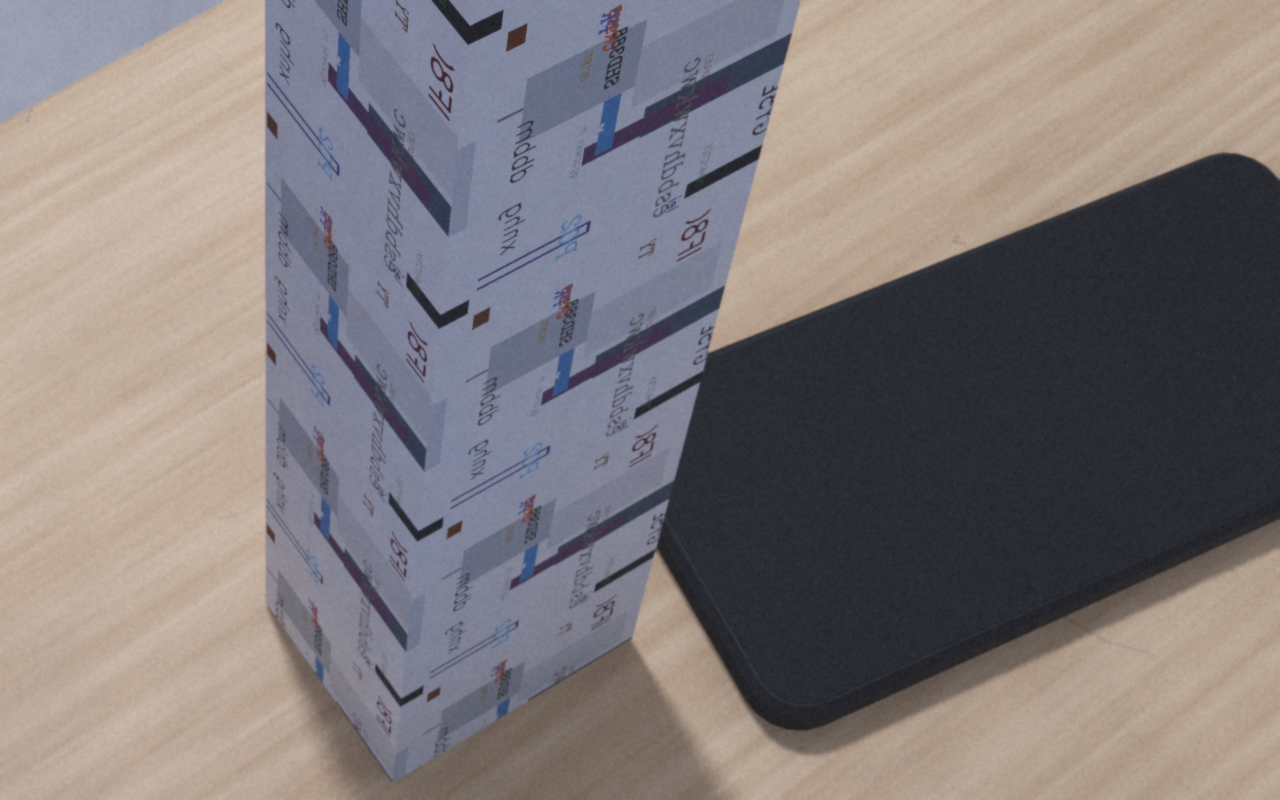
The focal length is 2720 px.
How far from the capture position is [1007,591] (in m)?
0.475

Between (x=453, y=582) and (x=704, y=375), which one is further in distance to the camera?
(x=704, y=375)

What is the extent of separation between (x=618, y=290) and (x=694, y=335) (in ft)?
0.098

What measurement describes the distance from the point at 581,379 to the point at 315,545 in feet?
0.238

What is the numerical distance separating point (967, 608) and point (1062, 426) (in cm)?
4.3

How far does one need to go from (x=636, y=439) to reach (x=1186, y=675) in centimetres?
13.4

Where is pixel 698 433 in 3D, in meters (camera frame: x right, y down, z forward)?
(0.010, 0.006, 0.484)

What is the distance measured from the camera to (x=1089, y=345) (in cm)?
50.4

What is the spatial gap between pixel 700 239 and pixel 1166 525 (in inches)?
6.32

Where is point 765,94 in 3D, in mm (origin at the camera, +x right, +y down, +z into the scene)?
(16, -38, 336)

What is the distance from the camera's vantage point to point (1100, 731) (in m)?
0.472

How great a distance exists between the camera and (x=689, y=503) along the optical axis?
477 mm

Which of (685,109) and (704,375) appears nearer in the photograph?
(685,109)

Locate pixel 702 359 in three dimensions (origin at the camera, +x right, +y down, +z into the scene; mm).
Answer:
(9, -6, 390)

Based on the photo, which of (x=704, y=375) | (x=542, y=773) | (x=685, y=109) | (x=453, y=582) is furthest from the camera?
(x=704, y=375)

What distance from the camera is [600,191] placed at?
0.328 metres

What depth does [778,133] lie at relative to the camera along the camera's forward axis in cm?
53.1

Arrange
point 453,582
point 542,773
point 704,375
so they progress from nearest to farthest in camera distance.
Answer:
1. point 453,582
2. point 542,773
3. point 704,375

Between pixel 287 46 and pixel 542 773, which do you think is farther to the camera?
pixel 542 773

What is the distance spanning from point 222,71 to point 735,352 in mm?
116

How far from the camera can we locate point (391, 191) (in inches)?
12.67

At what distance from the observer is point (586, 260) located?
0.341m

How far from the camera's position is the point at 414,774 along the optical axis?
453 millimetres
